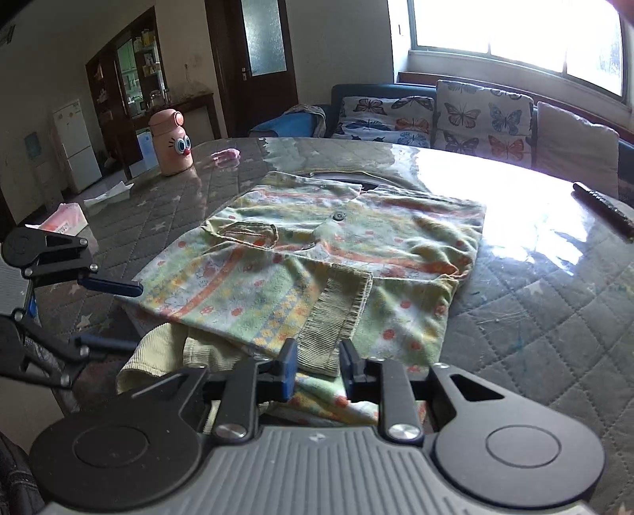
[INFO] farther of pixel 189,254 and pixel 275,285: pixel 189,254
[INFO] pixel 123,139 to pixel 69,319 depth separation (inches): 115.5
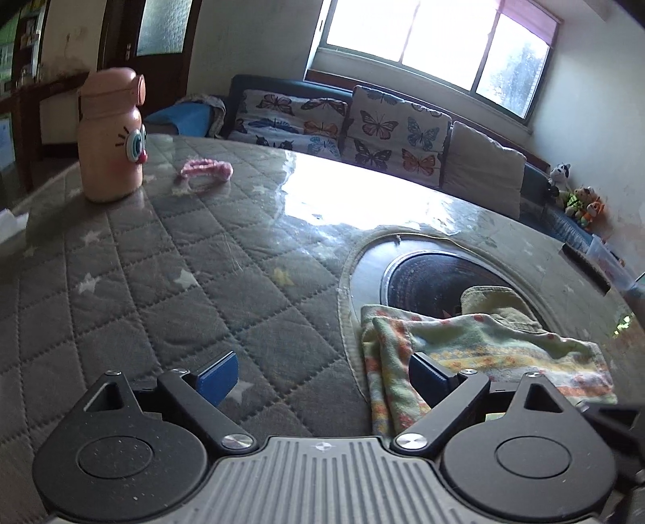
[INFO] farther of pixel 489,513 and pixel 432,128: pixel 432,128
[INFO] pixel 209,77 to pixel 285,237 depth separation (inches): 47.1
